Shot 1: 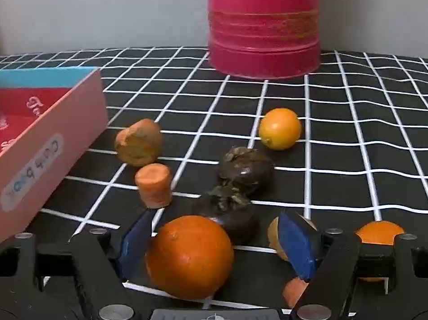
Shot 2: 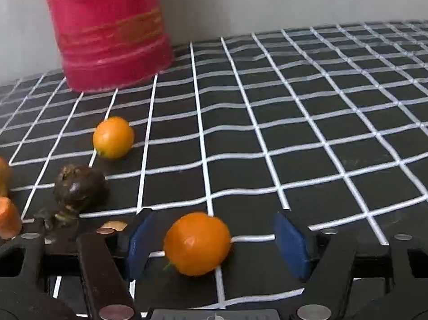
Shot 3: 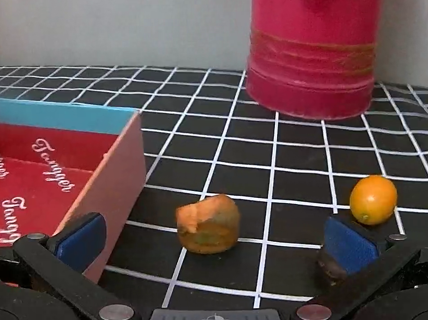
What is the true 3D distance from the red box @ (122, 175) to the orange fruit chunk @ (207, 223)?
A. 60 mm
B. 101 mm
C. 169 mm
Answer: A
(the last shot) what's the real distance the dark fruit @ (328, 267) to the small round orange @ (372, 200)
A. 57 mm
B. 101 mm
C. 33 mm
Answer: A
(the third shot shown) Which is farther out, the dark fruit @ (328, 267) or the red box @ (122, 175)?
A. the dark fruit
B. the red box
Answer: B
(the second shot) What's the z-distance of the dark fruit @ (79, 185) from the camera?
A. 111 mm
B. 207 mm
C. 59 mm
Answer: B
